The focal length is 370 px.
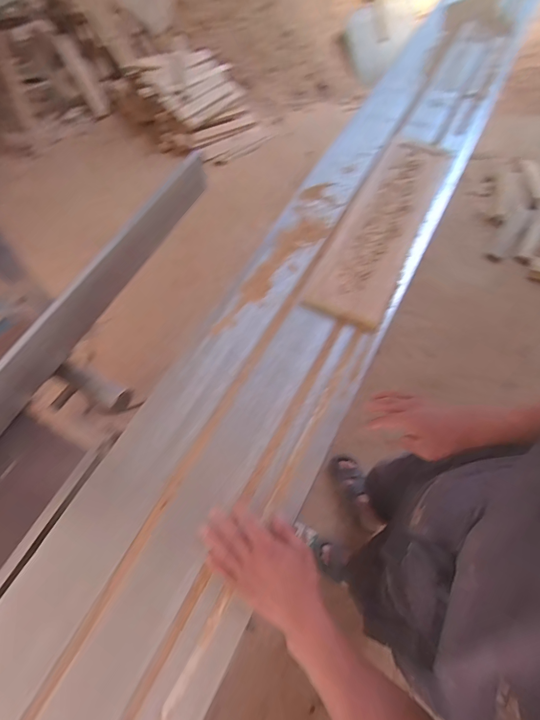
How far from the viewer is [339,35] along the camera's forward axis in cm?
205.0

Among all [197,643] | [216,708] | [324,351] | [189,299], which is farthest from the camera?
[189,299]

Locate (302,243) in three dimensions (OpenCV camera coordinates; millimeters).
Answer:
(68, -244, 782)

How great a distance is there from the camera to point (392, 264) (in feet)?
2.436

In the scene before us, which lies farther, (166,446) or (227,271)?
(227,271)

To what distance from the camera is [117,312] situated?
1663 mm

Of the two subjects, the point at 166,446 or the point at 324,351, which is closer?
the point at 166,446

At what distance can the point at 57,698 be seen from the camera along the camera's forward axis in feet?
1.471

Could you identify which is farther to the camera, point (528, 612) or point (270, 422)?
point (270, 422)

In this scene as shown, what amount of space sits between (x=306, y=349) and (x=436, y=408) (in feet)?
0.805

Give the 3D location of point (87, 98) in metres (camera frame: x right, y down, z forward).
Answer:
(-1.037, -1.484, 2.123)

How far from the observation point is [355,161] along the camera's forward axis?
0.830 metres

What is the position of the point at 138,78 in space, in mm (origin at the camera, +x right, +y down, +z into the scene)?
(-686, -1473, 1954)

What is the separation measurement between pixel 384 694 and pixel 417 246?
71.0 cm

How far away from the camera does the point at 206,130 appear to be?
6.557 feet

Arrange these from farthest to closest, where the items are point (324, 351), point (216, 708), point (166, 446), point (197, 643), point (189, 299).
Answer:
1. point (189, 299)
2. point (216, 708)
3. point (324, 351)
4. point (166, 446)
5. point (197, 643)

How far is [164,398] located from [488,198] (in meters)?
1.781

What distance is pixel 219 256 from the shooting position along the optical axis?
1.866 metres

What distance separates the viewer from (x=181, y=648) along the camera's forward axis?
48.7 cm

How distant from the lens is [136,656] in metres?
0.480

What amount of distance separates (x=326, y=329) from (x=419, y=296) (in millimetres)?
1164

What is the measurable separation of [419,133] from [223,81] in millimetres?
1440

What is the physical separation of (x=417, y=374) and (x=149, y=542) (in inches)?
52.82
